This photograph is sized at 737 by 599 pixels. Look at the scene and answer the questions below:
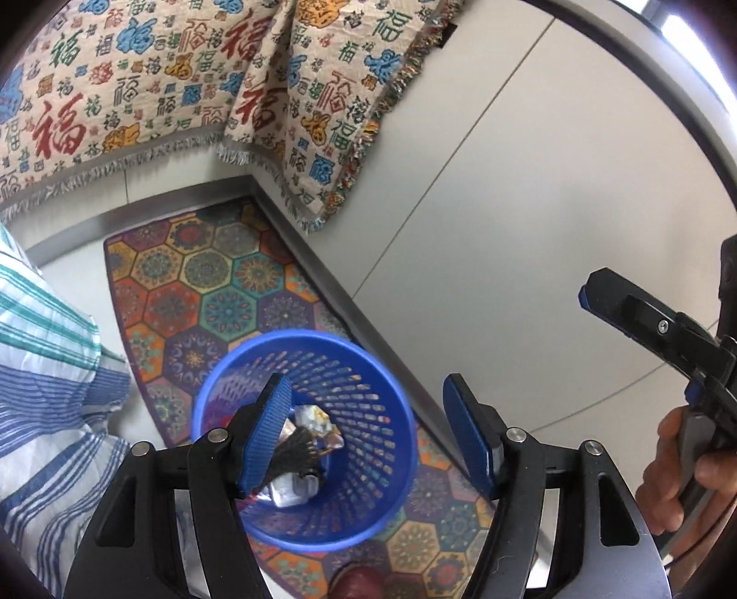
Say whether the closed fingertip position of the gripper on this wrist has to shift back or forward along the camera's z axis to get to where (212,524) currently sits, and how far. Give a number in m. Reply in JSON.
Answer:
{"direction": "back", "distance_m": 0.089}

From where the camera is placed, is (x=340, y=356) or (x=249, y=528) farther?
(x=340, y=356)

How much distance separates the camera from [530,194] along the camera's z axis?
288mm

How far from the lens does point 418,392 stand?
22.18 inches

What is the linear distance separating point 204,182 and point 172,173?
10.4 centimetres

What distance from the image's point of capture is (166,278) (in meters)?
0.517

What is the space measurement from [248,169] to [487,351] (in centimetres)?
70.9

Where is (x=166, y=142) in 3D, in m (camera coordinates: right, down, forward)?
(-0.405, -0.330, 0.404)

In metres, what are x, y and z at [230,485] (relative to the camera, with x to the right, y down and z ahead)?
(-0.036, 0.048, 0.059)

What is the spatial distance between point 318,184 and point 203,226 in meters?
0.377

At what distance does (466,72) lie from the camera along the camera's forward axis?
26.2 centimetres

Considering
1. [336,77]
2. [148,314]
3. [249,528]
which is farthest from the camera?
[148,314]

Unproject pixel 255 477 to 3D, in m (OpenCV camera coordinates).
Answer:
(-0.034, 0.053, 0.072)

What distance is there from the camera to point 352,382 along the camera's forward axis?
37.7 cm

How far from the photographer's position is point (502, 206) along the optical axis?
320 mm

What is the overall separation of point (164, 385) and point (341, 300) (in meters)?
0.411

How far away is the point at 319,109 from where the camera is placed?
369mm

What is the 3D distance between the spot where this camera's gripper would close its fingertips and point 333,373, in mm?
262

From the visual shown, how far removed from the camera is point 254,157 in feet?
1.786

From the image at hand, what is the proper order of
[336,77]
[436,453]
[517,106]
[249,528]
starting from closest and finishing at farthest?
1. [249,528]
2. [517,106]
3. [336,77]
4. [436,453]

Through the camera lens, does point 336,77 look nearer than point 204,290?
Yes

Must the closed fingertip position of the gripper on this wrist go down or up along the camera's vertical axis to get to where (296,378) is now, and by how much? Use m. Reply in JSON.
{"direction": "down", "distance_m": 0.075}

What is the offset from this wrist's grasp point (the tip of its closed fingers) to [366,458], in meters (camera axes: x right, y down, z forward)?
(0.001, 0.183, 0.234)

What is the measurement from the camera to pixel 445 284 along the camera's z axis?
427 millimetres

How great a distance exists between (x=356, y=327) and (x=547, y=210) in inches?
17.62

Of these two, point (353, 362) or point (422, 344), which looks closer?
point (353, 362)

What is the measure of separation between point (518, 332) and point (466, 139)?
0.915 feet
